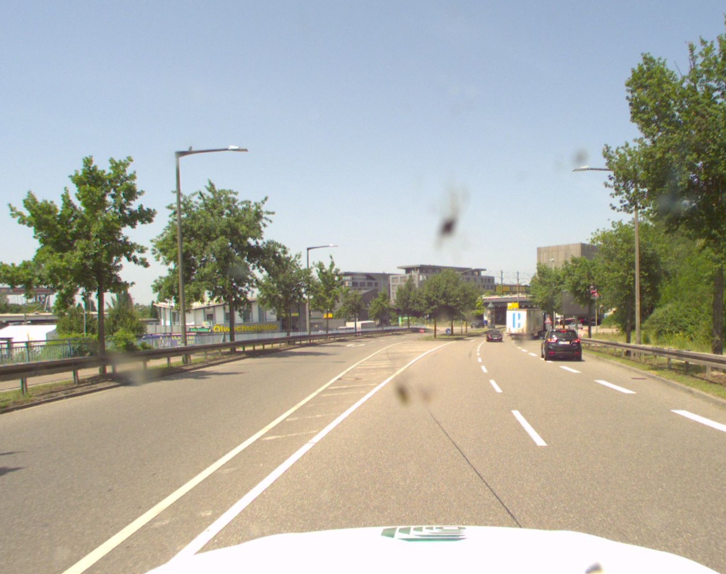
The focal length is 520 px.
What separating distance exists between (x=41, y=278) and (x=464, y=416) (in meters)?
11.9

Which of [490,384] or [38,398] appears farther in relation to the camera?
[490,384]

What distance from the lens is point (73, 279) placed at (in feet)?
49.6

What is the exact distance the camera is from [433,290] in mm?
63475

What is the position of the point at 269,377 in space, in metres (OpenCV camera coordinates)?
(-2.92, 2.93, 17.09)

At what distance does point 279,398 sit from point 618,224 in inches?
789

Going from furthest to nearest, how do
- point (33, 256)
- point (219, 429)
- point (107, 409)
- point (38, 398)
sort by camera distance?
1. point (33, 256)
2. point (38, 398)
3. point (107, 409)
4. point (219, 429)

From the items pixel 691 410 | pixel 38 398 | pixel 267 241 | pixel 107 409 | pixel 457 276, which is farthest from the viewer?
pixel 457 276

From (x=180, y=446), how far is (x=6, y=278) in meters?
9.58

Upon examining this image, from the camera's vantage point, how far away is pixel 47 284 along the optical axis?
14.9 meters

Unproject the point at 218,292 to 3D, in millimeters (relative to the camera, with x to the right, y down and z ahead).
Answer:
(-7038, 349, 26946)

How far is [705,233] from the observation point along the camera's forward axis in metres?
13.1

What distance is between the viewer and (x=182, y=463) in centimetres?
614

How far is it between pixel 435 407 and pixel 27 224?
12123mm

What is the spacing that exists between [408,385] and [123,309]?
52650 millimetres

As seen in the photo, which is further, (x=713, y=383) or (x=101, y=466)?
(x=713, y=383)

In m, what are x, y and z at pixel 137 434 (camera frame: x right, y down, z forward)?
(-3.32, 2.20, 8.07)

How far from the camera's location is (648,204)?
14.4 meters

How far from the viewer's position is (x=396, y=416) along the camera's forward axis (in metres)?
9.19

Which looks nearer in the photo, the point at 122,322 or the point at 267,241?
the point at 267,241

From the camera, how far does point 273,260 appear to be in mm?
28865

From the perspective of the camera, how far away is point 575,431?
24.1 ft

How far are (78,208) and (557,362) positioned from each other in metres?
19.4
